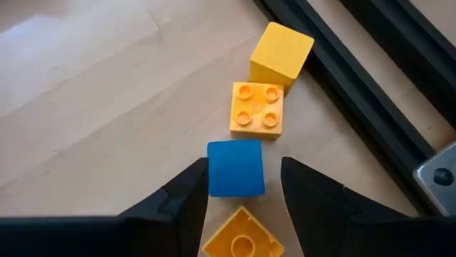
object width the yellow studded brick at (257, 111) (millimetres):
32
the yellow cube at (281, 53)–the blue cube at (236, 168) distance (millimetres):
74
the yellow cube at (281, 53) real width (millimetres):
31
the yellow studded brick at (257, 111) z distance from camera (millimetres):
143
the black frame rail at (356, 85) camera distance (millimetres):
146
